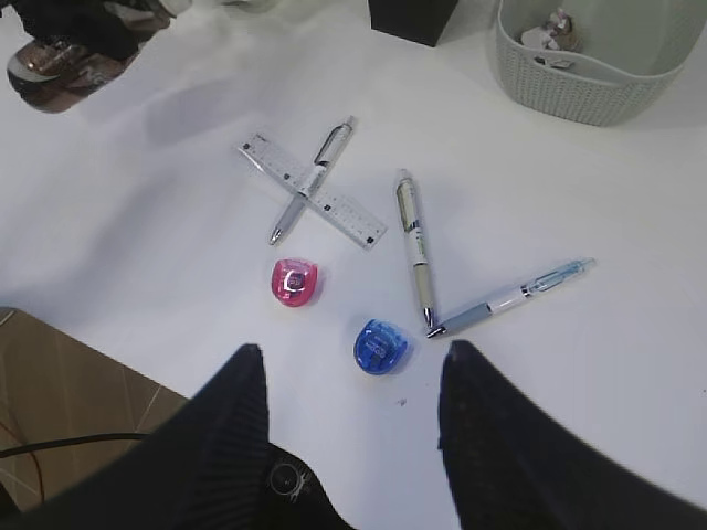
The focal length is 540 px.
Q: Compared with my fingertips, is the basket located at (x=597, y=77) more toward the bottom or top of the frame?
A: top
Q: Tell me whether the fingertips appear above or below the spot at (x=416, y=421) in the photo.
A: above
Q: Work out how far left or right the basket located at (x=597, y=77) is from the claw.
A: right by 7.8in
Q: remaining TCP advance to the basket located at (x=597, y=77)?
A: 13.1in
